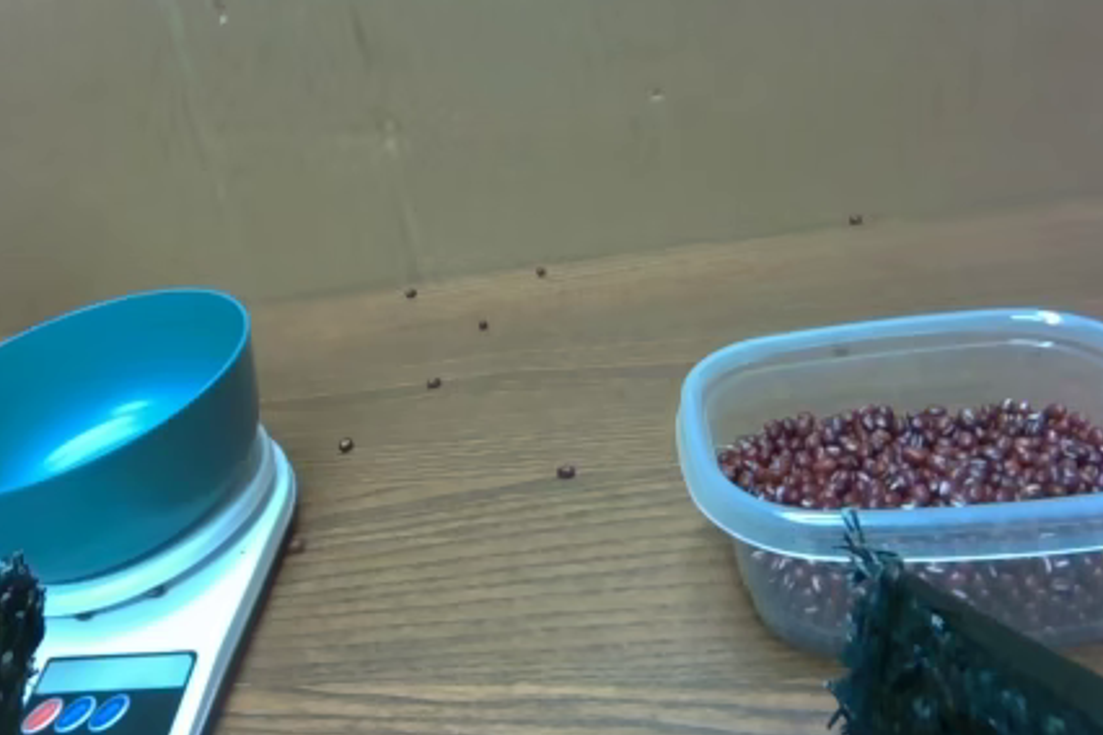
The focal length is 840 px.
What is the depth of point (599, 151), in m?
0.592
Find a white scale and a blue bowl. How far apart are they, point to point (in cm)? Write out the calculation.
White scale: at (143, 625), depth: about 34.2 cm
Blue bowl: at (133, 456), depth: about 31.8 cm
Gap across the image: about 7.3 cm
Depth gap = 34.2 - 31.8 = 2.4 cm
Total distance = sqrt(gap across the image^2 + depth gap^2) = sqrt(7.3^2 + 2.4^2) = 7.7 cm
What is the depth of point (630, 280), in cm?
58.1
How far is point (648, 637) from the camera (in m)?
0.311
